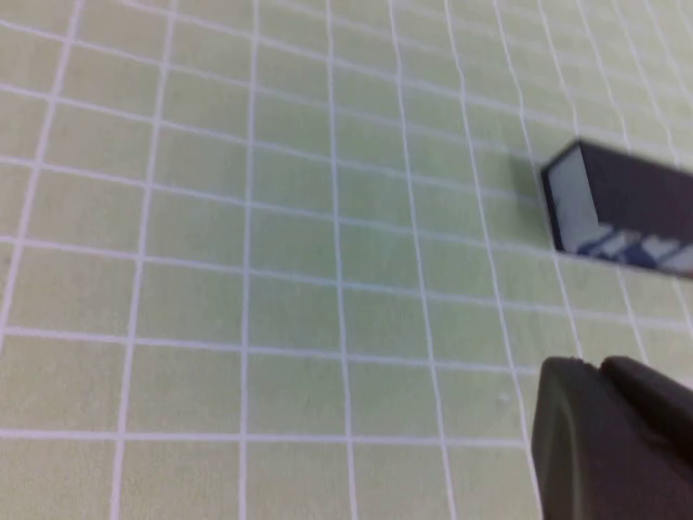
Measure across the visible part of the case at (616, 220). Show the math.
Actual size ≈ 6.7 cm
Endpoints: (609, 261), (630, 155)
Size in pixels = √((630 − 609)² + (261 − 155)²) = 108 px
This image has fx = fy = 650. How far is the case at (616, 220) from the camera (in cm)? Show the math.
Depth = focal length × actual size / size in pixels = 650 × 6.7 / 108 = 40.3 cm
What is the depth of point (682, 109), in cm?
51.8
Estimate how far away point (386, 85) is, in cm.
39.1
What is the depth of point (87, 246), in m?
0.270
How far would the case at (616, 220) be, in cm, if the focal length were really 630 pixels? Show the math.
Depth = focal length × actual size / size in pixels = 630 × 6.7 / 108 = 39.1 cm
